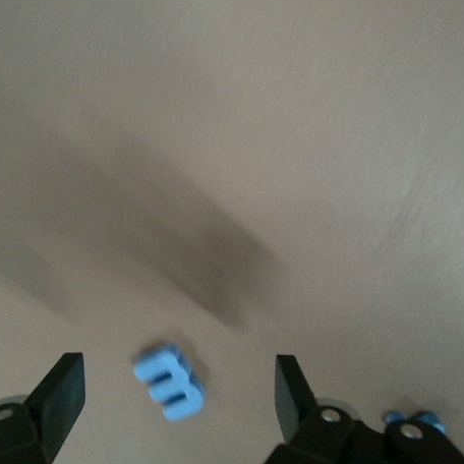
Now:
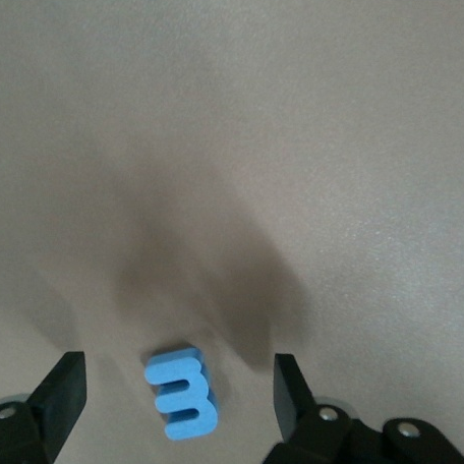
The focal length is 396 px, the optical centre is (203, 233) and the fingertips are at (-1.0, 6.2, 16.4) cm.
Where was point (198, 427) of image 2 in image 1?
[188, 407]
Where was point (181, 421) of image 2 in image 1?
[173, 405]
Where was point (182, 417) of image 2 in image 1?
[173, 401]
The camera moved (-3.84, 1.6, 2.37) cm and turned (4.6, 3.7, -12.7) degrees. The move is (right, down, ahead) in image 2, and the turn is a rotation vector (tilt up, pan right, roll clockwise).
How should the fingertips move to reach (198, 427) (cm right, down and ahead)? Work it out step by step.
Same point in image 1: (188, 407)
Lens distortion: small
Without the rotation = (188, 407) rotated by (-4.6, -3.7, 12.7) degrees = (118, 437)
Parallax in x = 118 - 198 = -80 px
Pixels from centre = 118 - 203 = -85 px
Depth = (focal length * move right - pixels from centre * move ahead) / parallax = (396 * (-3.84) - (-85) * 2.37) / (-80) = (-1520.64 - (-201.45)) / (-80) = -1319.19 / (-80) = 16.5 cm
Right of the camera = (x - centre x) * depth / focal length = (198 - 203) * 16.5 / 396 = -0.2 cm
Down from the camera = (y - centre y) * depth / focal length = (427 - 233) * 16.5 / 396 = 8.1 cm
From the fingertips = (right, down, depth) - fingertips = (-0.2, 8.1, 16.5) - (-1.0, 6.2, 16.4) = (0.8, 1.9, 0.1) cm
If I closed now, would that point be between the fingertips? no
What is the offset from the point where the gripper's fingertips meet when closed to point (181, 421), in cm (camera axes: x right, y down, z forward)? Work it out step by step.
Same point in image 1: (173, 405)
Lens distortion: small
Without the rotation = (173, 405) rotated by (-4.6, -3.7, 12.7) degrees = (103, 432)
Parallax in x = 103 - 181 = -78 px
Pixels from centre = 103 - 203 = -100 px
Depth = (focal length * move right - pixels from centre * move ahead) / parallax = (396 * (-3.84) - (-100) * 2.37) / (-78) = (-1520.64 - (-237)) / (-78) = -1283.64 / (-78) = 16.5 cm
Right of the camera = (x - centre x) * depth / focal length = (181 - 203) * 16.5 / 396 = -0.9 cm
Down from the camera = (y - centre y) * depth / focal length = (421 - 233) * 16.5 / 396 = 7.8 cm
From the fingertips = (right, down, depth) - fingertips = (-0.9, 7.8, 16.5) - (-1.0, 6.2, 16.4) = (0.1, 1.6, 0.1) cm
If I closed now, would that point be between the fingertips? maybe
